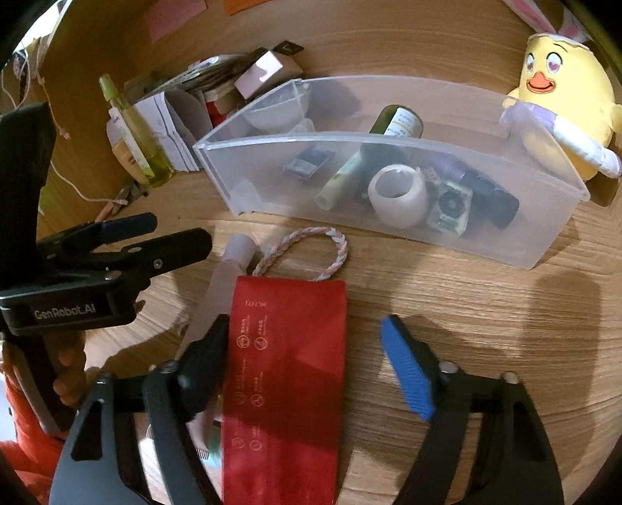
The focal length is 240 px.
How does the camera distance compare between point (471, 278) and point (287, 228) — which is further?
point (287, 228)

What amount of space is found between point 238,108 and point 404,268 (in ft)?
1.004

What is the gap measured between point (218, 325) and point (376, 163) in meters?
0.111

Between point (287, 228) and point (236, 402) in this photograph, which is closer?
point (236, 402)

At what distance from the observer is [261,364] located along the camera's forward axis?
3.80 inches

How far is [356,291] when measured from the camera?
140 mm

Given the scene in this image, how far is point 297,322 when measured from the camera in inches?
4.21

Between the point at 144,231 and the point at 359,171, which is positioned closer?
the point at 359,171

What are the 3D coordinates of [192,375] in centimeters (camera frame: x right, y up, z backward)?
(-3.8, -3.9, -6.7)

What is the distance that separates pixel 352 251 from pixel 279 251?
5.1cm

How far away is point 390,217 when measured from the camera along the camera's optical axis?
14.4 centimetres

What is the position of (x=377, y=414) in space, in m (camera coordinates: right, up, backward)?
(0.035, -0.076, -0.095)

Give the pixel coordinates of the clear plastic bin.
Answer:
(560, 181)

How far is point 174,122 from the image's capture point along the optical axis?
0.232 meters

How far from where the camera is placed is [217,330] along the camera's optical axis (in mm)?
100

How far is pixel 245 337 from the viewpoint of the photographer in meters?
0.103

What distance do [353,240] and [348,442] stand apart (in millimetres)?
127

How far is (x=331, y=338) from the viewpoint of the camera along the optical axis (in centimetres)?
10.3
